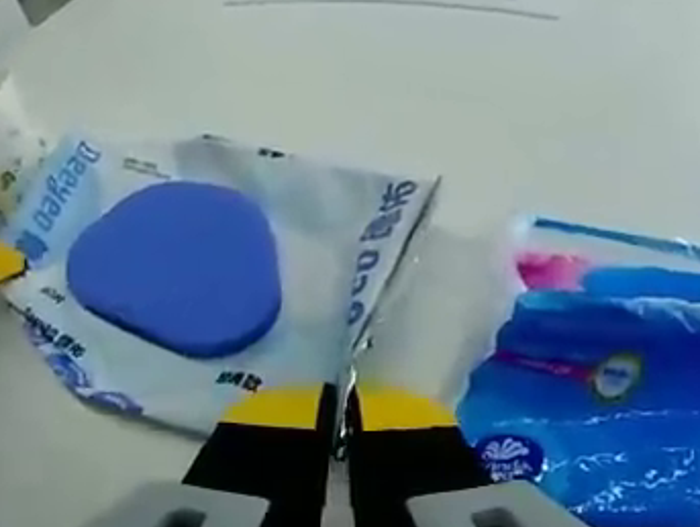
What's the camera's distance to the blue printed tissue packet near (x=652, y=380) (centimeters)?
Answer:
10.7 centimeters or so.
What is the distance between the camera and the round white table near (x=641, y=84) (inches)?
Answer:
7.7 inches from the camera.
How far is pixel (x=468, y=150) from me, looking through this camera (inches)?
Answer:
Looks like 7.4 inches.
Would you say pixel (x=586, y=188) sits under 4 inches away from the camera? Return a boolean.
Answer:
false
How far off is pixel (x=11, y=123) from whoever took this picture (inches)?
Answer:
About 6.7 inches.
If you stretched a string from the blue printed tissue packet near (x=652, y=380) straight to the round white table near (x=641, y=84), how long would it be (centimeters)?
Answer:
About 18.1 centimeters.
